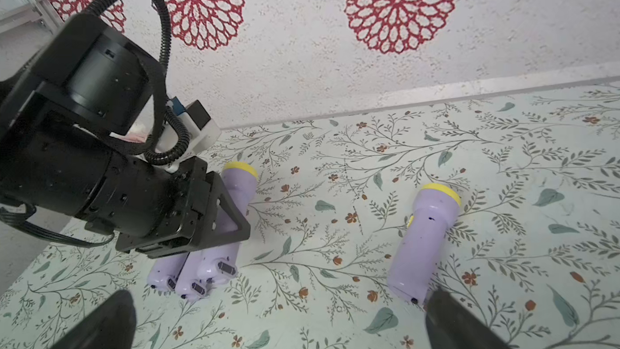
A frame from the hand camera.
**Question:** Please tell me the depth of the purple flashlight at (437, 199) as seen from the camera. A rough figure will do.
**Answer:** Approx. 13 inches

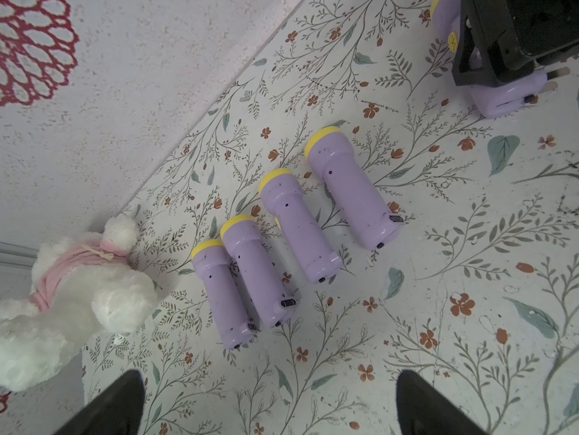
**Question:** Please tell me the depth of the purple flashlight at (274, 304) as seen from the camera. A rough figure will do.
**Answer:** Approx. 10 inches

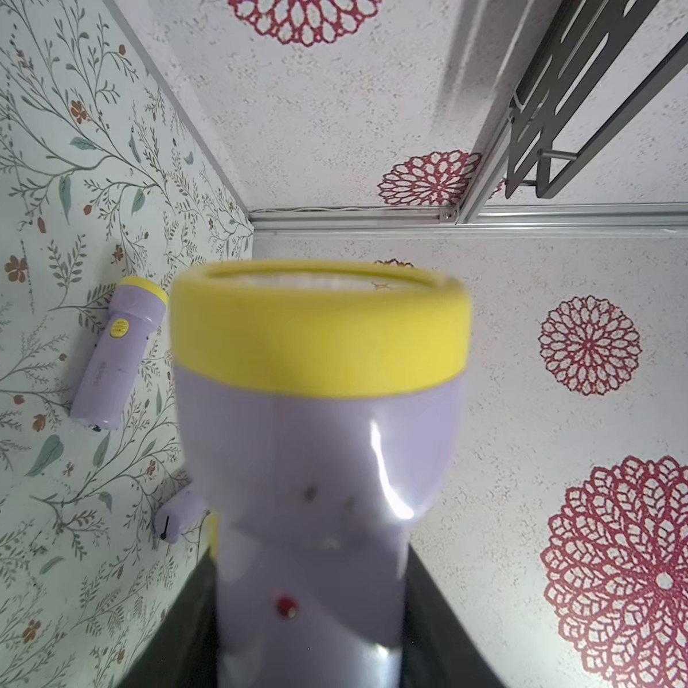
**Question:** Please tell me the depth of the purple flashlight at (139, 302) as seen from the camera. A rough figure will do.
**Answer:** Approx. 13 inches

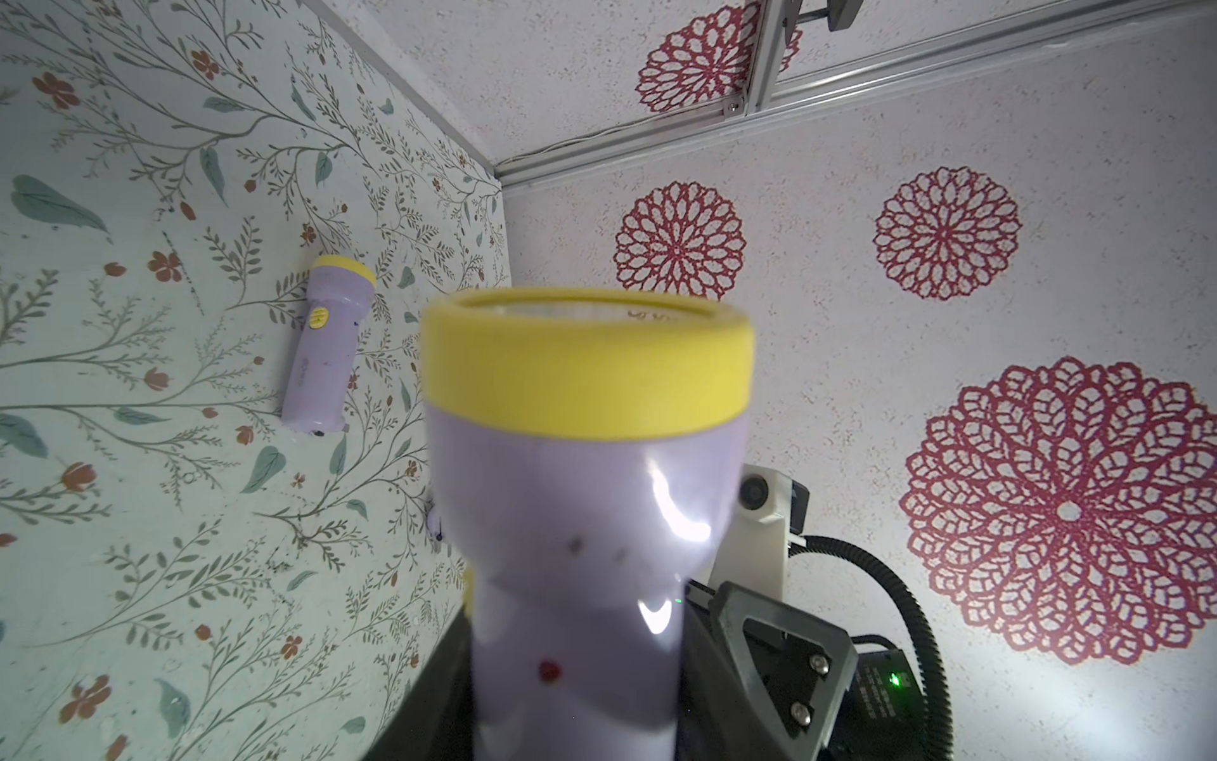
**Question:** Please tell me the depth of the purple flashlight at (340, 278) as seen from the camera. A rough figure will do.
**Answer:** Approx. 12 inches

